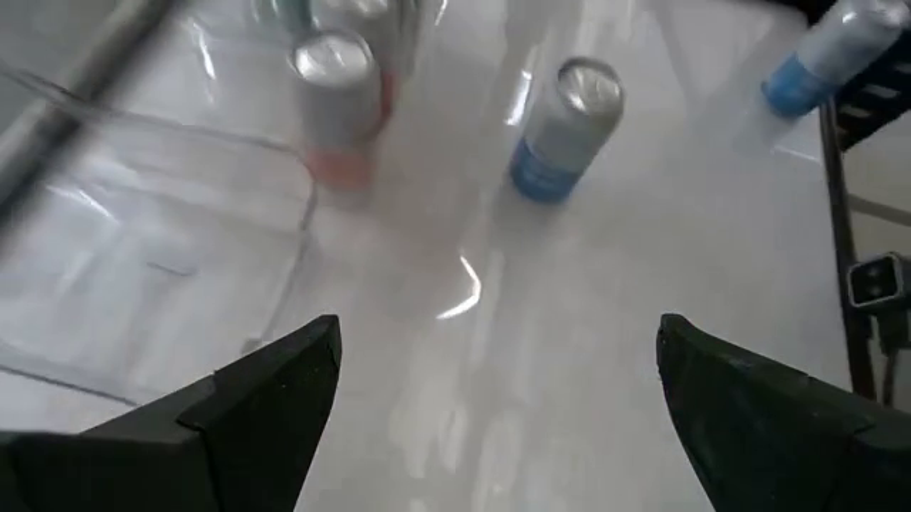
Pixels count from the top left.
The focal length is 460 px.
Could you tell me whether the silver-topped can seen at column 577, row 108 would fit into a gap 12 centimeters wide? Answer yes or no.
Yes
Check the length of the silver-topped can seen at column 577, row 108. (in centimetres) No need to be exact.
I'd put the silver-topped can seen at column 577, row 108 at 13 centimeters.
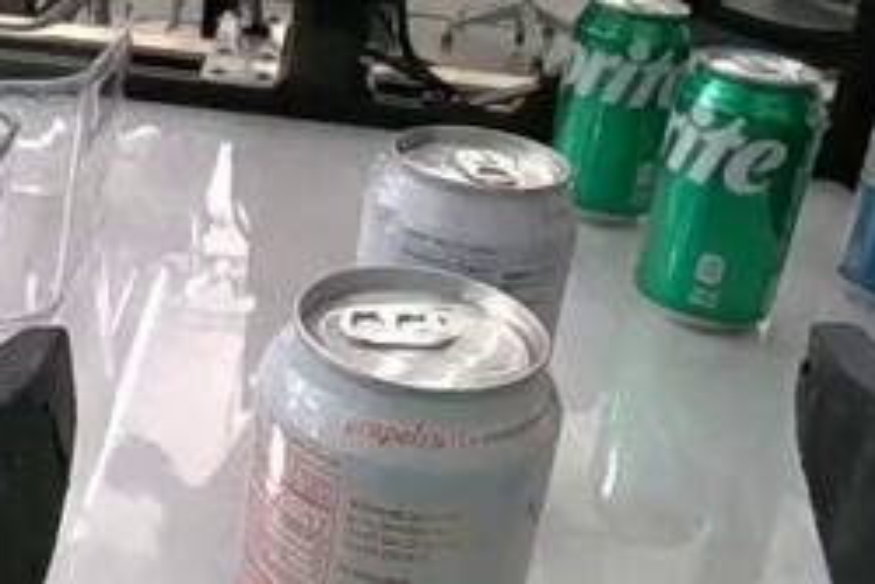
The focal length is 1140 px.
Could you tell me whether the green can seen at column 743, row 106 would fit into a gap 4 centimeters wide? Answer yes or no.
No
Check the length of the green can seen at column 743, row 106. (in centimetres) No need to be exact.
I'd put the green can seen at column 743, row 106 at 13 centimeters.
